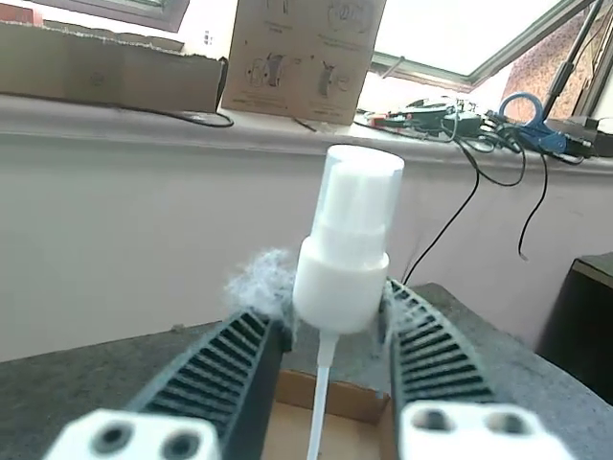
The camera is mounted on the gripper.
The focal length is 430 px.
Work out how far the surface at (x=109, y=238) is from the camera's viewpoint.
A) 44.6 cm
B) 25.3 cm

A

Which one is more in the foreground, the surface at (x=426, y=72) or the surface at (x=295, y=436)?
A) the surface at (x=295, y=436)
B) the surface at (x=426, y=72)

A

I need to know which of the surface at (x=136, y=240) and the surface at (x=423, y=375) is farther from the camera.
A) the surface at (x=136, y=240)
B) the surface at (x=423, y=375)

A

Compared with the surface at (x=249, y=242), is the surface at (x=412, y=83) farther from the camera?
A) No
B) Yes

B

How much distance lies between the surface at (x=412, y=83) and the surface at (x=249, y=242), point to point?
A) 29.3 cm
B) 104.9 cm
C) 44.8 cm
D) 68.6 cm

D

